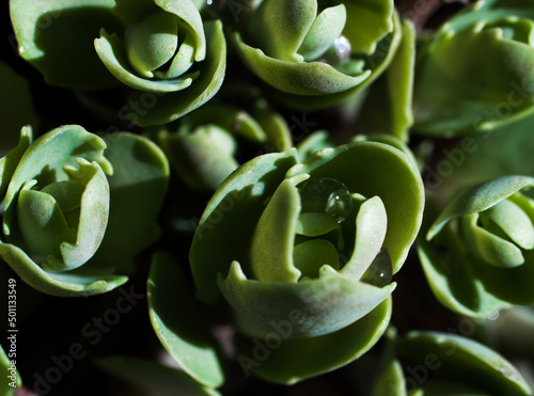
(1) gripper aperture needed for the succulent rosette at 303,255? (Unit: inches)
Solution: 1.4 inches
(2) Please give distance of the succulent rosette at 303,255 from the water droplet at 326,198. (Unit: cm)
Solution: 0.8 centimeters
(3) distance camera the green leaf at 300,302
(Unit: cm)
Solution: 10.2 centimeters
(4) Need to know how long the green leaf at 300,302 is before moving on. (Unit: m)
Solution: 0.018 meters
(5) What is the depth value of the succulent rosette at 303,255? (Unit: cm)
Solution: 10.9 centimeters
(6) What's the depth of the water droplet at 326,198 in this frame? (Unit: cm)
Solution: 11.1 centimeters
